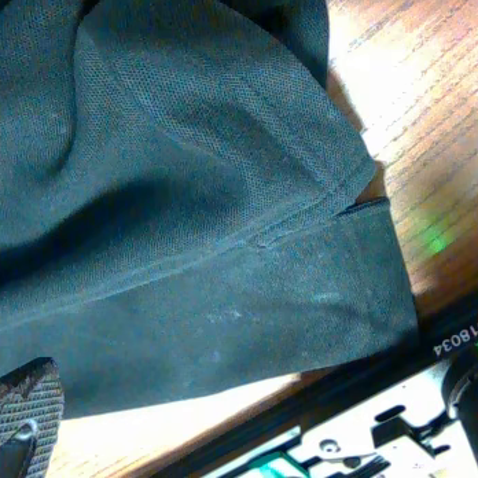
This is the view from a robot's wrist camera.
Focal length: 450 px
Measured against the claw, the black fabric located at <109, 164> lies left.
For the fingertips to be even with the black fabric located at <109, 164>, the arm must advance 3 inches.
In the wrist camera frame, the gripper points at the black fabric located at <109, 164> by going up.
